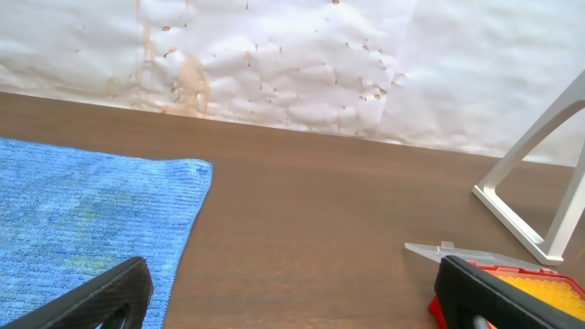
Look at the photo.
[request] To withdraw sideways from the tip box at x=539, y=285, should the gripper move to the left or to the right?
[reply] left
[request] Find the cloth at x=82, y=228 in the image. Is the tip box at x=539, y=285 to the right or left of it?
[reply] right
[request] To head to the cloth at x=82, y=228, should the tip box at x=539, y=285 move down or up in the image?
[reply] up
